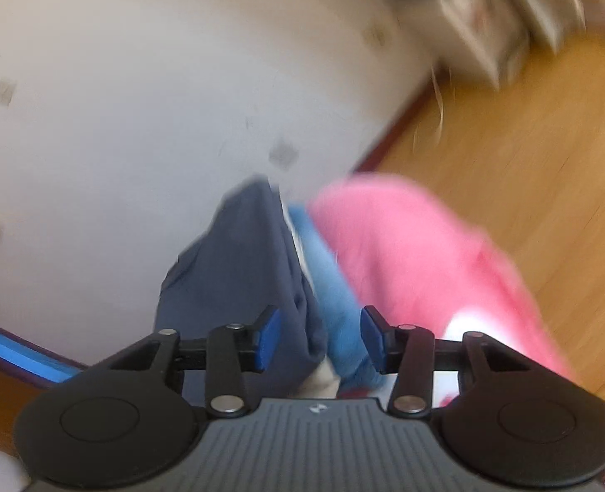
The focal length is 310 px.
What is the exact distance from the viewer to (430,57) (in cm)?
81.5

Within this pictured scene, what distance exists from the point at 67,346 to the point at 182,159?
1.321 metres

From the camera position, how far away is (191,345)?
0.298ft

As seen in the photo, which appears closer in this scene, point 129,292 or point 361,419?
point 361,419

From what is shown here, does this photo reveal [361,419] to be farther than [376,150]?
No

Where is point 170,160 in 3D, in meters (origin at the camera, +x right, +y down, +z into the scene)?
(-0.414, -0.267, 0.891)

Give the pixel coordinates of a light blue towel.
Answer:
[329,283]

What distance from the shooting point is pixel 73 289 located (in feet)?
3.624

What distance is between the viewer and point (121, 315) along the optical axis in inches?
49.08

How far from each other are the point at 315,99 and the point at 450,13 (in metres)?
0.472

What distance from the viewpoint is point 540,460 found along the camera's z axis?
0.032 m

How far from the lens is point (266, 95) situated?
0.832 m

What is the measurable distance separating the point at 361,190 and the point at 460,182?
0.508 m

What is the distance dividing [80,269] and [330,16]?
129.4 cm

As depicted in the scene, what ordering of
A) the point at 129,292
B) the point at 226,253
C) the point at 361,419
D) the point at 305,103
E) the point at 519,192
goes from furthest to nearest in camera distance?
the point at 129,292 > the point at 305,103 > the point at 519,192 > the point at 226,253 > the point at 361,419

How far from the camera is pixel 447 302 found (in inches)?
8.39

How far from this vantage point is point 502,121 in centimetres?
64.2

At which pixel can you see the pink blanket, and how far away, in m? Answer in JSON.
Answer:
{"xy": [417, 254], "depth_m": 0.250}

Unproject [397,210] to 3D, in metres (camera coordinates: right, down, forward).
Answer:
(0.095, -0.035, 0.300)
